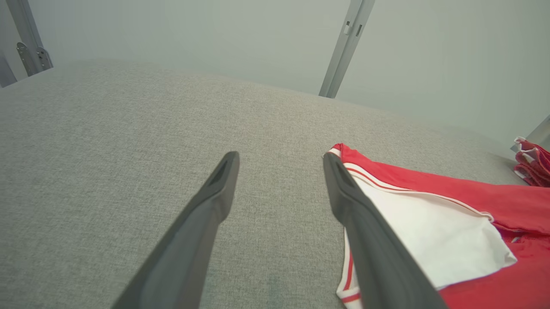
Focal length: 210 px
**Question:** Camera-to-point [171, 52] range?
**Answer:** 0.693 m

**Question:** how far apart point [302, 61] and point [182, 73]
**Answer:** 0.454 m

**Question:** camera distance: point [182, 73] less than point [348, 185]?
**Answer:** no

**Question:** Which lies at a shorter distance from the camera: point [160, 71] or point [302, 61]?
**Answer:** point [160, 71]

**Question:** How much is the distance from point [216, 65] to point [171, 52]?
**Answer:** 0.151 m

